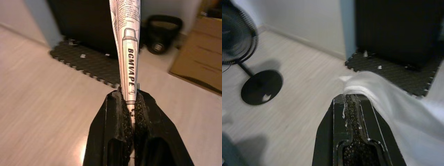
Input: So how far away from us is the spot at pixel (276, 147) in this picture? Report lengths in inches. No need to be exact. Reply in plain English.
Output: Roughly 33 inches.
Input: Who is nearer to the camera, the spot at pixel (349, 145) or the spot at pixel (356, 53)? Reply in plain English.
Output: The spot at pixel (349, 145) is nearer.
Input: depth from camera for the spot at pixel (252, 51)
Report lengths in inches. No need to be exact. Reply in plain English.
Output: Around 33 inches.
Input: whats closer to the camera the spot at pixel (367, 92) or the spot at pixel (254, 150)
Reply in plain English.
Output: the spot at pixel (367, 92)
